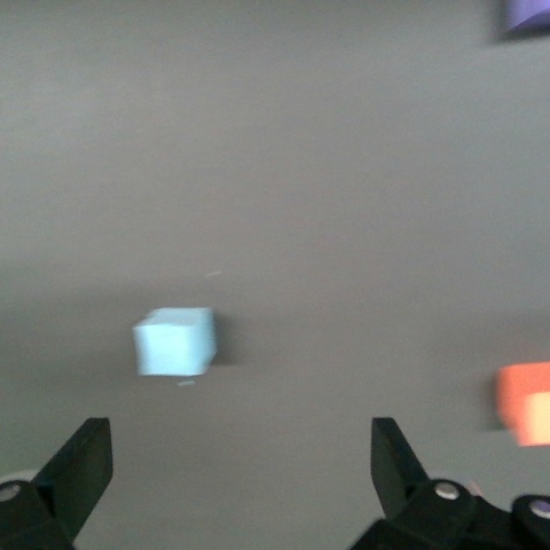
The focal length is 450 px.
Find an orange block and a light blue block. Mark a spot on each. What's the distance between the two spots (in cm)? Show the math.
Orange block: at (547, 401), depth ≈ 45.3 cm
Light blue block: at (177, 340), depth ≈ 47.9 cm
Gap across the image ≈ 39.1 cm
Depth gap = 47.9 - 45.3 = 2.6 cm
Total distance = sqrt(gap across the image^2 + depth gap^2) = sqrt(39.1^2 + 2.6^2) = 39.2 cm
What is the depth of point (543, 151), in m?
0.441
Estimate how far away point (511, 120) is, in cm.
43.6
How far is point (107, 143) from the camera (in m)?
0.483
